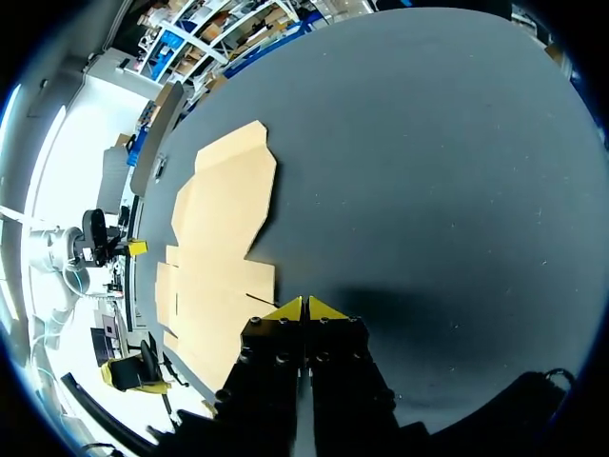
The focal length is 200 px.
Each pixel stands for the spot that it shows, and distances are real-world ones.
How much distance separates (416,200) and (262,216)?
0.457 feet

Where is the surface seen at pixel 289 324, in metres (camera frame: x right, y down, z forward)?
(-0.007, 0.041, 0.079)

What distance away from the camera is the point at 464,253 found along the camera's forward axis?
0.343 ft

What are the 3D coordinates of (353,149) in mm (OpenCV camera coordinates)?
(41, -70, 164)

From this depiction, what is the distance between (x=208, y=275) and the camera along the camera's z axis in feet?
0.797

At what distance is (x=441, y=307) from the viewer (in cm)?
10.6

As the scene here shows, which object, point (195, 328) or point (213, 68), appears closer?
point (195, 328)

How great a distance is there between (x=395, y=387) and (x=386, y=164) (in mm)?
178

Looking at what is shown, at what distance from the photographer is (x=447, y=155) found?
11.9 centimetres

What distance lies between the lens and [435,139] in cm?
12.6

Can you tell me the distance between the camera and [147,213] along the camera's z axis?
0.535 m

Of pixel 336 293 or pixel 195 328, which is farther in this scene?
pixel 195 328

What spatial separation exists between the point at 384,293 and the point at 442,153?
11.6cm

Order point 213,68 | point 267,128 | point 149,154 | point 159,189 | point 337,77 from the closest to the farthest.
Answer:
point 337,77
point 267,128
point 159,189
point 149,154
point 213,68

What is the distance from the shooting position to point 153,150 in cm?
138.6

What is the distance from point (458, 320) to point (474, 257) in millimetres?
44

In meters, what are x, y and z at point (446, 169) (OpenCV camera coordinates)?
(0.105, -0.044, 0.119)

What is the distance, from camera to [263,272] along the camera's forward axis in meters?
0.190

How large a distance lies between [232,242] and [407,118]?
8.81 inches

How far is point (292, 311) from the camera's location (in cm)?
8.9

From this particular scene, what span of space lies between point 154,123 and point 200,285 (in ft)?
6.471

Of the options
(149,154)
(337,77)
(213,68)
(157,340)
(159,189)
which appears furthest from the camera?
(213,68)
